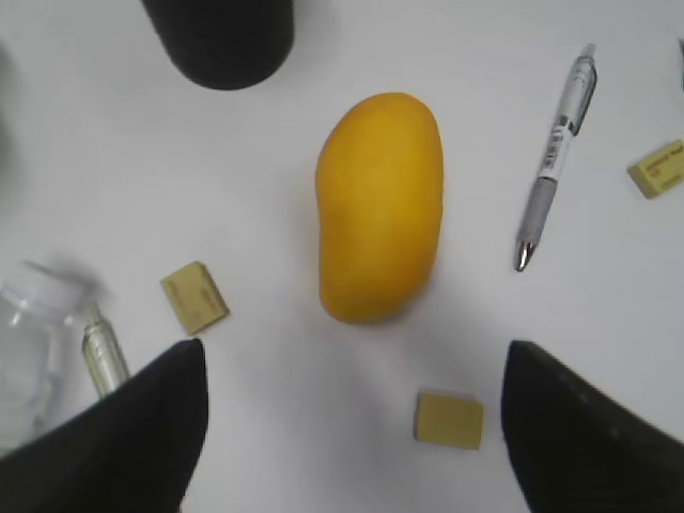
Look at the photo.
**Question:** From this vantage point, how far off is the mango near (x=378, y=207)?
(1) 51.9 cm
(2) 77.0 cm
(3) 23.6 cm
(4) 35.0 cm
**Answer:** (3) 23.6 cm

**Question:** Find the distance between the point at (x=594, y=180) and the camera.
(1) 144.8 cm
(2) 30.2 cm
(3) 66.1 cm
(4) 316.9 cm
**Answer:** (2) 30.2 cm

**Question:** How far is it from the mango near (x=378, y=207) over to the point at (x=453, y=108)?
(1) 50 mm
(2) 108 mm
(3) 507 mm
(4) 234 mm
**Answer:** (2) 108 mm

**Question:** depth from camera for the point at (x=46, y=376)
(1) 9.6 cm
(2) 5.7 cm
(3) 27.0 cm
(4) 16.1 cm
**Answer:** (3) 27.0 cm

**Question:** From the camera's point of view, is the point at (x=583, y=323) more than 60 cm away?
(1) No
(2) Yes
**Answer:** (1) No

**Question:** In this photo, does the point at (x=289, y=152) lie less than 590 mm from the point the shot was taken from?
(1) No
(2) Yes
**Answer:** (2) Yes

